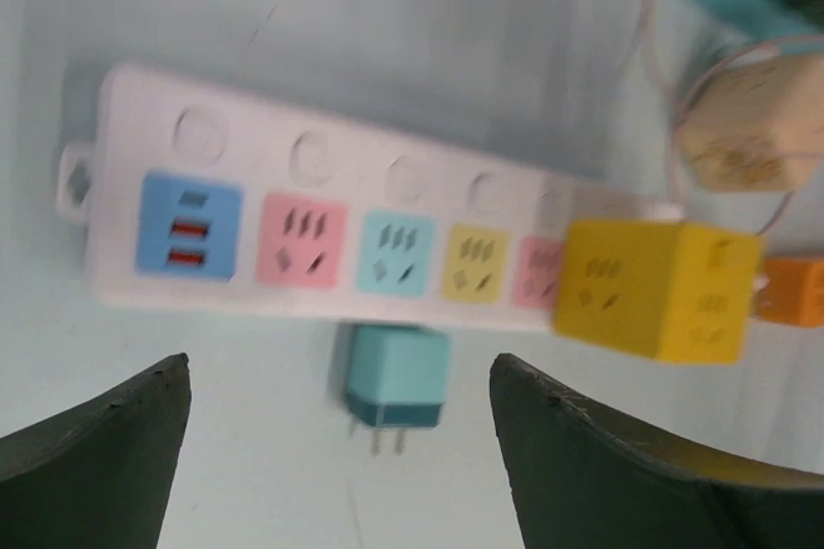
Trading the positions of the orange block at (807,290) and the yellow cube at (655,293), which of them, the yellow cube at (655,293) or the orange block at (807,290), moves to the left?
The orange block.
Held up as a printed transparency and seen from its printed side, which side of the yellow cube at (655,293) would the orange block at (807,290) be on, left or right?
Right.
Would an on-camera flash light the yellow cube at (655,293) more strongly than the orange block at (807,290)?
Yes.
